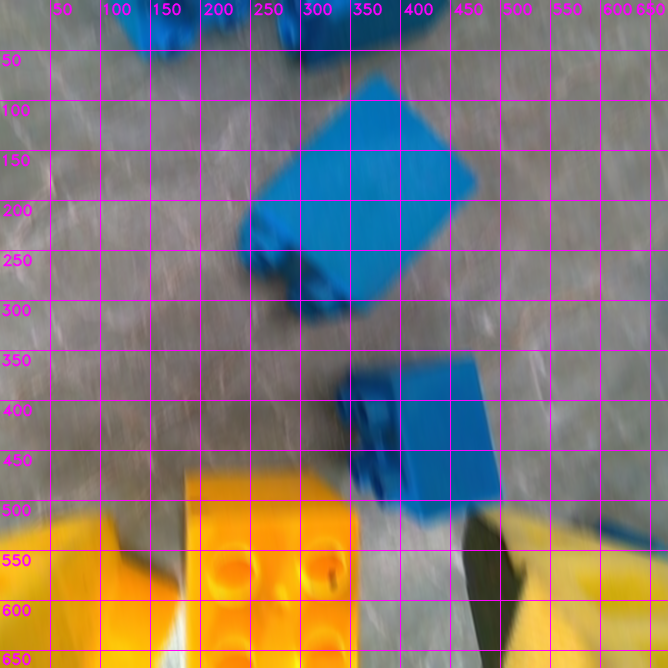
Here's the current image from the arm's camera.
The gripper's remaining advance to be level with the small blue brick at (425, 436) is twenty-three millimetres.
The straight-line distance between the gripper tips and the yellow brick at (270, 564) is seven millimetres.
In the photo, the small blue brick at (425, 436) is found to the right of the gripper.
